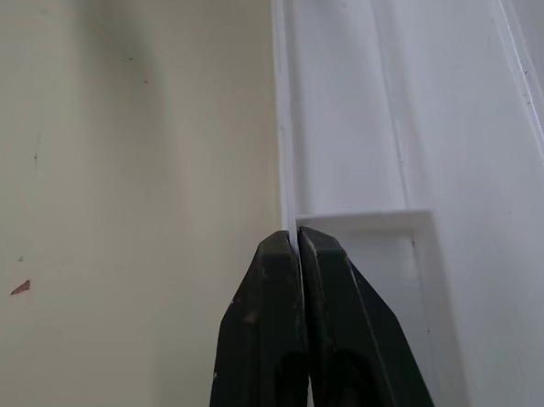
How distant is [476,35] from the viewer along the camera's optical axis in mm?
133

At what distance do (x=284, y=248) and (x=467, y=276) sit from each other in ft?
0.21

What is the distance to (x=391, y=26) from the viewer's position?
135mm

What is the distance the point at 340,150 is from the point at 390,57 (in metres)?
0.04

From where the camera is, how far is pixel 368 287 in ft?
0.24

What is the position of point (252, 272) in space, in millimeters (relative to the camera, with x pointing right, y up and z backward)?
(-4, -14, -74)

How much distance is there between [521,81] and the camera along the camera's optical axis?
0.424 ft

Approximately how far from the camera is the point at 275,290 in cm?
6.8

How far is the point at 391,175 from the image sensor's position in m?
0.12

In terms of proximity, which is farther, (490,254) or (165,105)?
(165,105)

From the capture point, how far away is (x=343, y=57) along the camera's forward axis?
131 millimetres

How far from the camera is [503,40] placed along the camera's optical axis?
133 mm

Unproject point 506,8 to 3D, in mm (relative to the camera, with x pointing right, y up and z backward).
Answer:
(87, 73, -135)

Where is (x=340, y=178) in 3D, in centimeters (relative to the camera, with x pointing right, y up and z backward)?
(2.2, 0.8, -11.8)

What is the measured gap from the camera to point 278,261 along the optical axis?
75mm

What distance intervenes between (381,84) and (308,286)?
0.285ft

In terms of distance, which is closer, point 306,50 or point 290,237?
point 290,237

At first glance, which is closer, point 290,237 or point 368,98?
point 290,237

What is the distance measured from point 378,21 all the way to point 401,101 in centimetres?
3.4

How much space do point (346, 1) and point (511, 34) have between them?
61 mm

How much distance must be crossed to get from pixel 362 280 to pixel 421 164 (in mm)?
62
